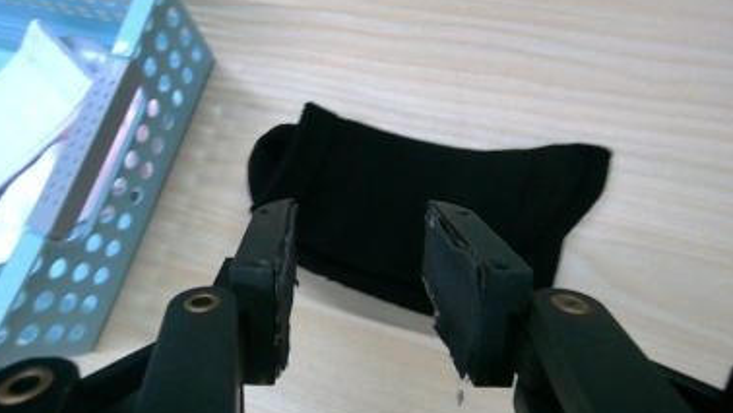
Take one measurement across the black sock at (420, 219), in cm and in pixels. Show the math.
Real size ≈ 8.7 cm
Edges: (408, 306), (431, 145)
Apparent size = √((431 − 408)² + (306 − 145)²) = 163 px
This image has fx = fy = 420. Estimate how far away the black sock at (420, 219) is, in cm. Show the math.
Distance = focal length × real size ÷ apparent size = 420 × 8.7 ÷ 163 = 22.4 cm
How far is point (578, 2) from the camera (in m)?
0.24
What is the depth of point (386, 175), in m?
0.23
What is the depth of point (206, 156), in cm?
25.1
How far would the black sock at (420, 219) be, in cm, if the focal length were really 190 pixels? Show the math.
Distance = focal length × real size ÷ apparent size = 190 × 8.7 ÷ 163 = 10.1 cm
